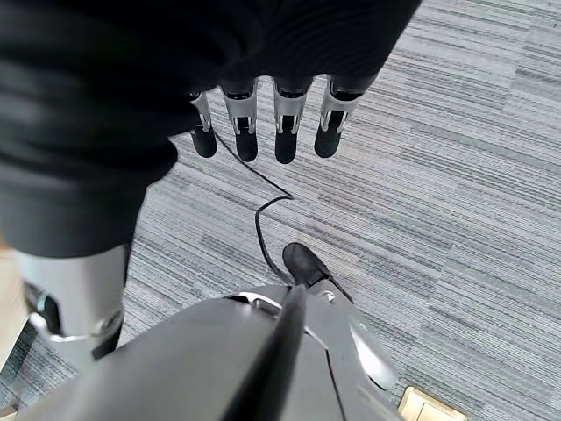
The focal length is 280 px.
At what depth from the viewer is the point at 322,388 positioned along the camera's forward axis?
0.091 meters

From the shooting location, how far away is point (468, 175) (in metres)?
0.581

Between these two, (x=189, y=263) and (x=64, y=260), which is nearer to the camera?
(x=64, y=260)

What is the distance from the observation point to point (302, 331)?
0.119m

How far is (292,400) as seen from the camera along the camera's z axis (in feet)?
0.252

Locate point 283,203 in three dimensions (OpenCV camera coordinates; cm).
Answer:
(3.8, -4.9, 63.8)

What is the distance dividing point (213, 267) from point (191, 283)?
62 mm

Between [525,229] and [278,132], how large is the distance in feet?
2.082

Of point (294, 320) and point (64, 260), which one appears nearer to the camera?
point (64, 260)

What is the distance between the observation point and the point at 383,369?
12.82 inches

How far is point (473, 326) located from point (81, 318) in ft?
2.181

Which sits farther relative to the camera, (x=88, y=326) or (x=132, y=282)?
(x=132, y=282)

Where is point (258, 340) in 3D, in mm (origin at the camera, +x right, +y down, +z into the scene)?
(-3, 41, 97)

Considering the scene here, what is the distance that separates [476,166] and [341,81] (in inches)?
25.13

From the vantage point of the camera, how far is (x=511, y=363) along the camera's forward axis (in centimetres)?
51.2

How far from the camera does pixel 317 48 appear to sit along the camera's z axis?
0.076 meters

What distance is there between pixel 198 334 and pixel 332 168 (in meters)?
0.591

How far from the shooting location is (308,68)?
3.33 inches

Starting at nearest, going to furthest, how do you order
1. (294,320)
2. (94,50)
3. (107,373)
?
(94,50) < (107,373) < (294,320)

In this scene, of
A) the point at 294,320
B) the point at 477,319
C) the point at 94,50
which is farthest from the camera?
the point at 477,319

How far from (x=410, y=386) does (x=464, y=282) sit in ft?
0.744

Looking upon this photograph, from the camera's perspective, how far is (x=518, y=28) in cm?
61.8

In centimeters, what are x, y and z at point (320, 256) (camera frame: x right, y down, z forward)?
(11.6, 7.0, 60.0)
